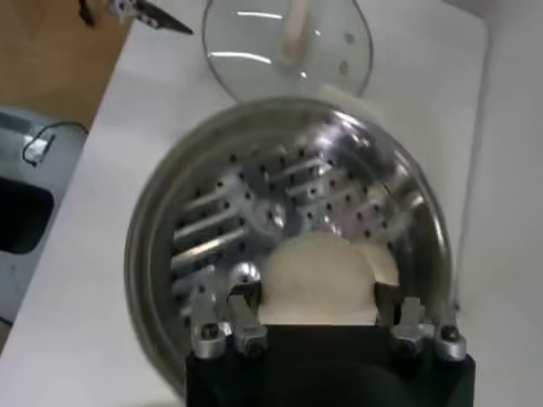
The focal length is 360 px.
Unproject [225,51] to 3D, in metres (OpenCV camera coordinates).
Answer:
(-0.072, -0.239, 0.577)

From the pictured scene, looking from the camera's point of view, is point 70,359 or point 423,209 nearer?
point 423,209

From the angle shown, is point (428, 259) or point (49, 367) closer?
point (428, 259)

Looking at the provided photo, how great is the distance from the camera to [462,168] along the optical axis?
0.591 metres

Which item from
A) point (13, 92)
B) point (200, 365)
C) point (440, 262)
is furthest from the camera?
point (13, 92)

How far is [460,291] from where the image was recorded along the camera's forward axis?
54.1cm

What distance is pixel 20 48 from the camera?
50.12 inches

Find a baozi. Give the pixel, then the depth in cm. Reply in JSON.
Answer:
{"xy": [317, 278], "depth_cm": 22.6}

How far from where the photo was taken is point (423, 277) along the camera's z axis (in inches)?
13.68

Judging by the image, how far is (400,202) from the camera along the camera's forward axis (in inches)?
14.56

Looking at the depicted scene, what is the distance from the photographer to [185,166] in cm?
37.1

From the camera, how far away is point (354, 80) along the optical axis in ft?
1.912

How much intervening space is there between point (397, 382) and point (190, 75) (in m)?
0.540

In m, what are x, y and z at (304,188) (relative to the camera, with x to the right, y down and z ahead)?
(0.038, -0.017, 0.403)

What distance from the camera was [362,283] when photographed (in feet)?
0.737

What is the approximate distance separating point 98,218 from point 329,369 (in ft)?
1.514

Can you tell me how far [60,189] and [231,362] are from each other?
1.029 meters

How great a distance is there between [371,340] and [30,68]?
148.6 cm
